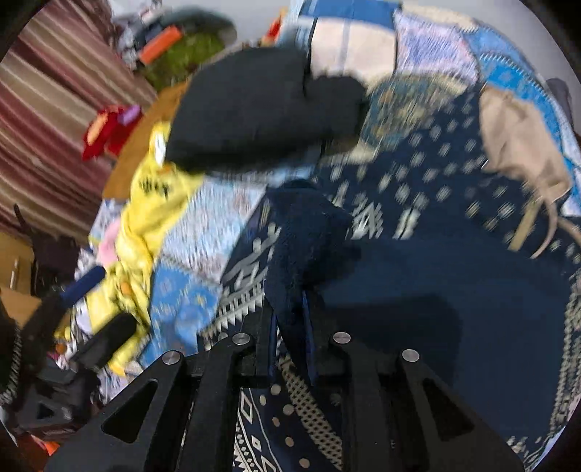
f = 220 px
Camera distance of pixel (432, 186)? (Unit: metres) 0.141 meters
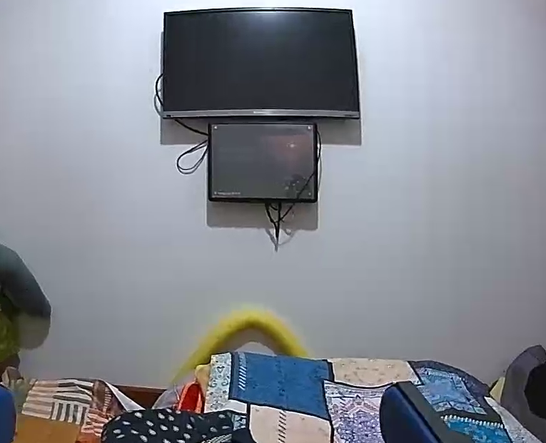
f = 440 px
Camera distance of pixel (75, 250)? (Unit: metres) 1.600 meters
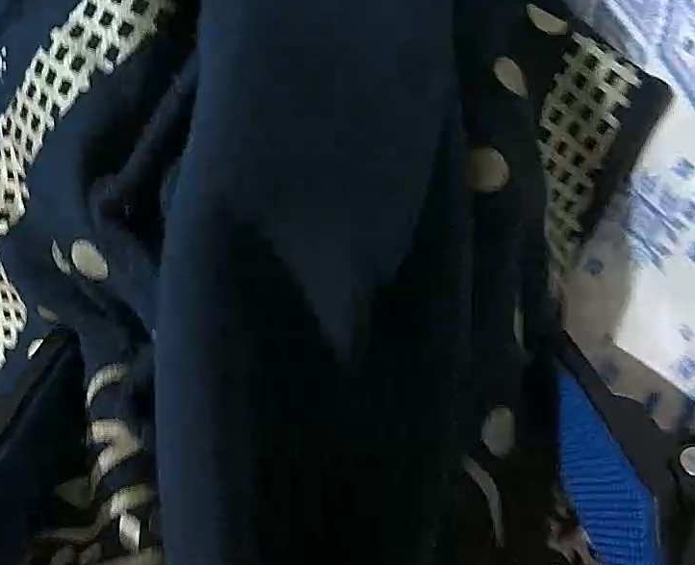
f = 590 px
Camera distance of pixel (631, 426)? (Unit: metres) 0.082 meters
